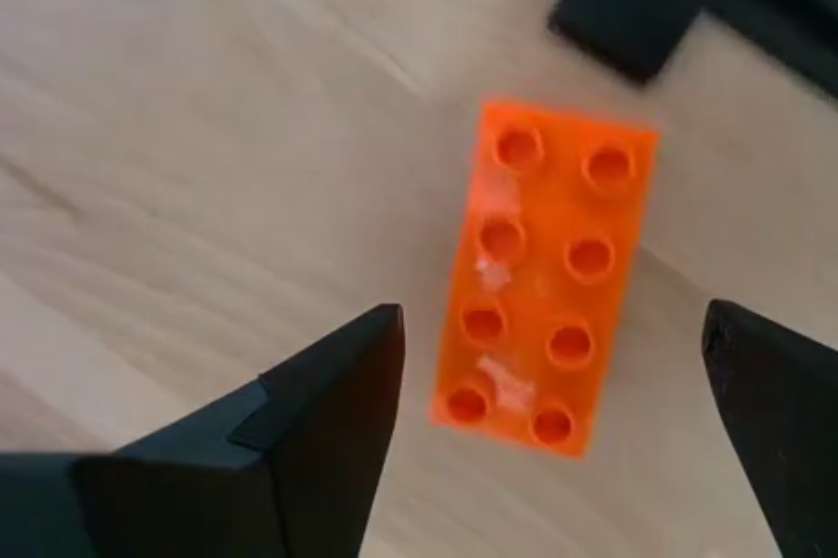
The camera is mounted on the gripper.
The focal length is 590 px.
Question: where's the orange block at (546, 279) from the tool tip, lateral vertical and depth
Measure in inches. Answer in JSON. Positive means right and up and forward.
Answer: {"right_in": 0.0, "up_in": 0.4, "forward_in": 0.3}

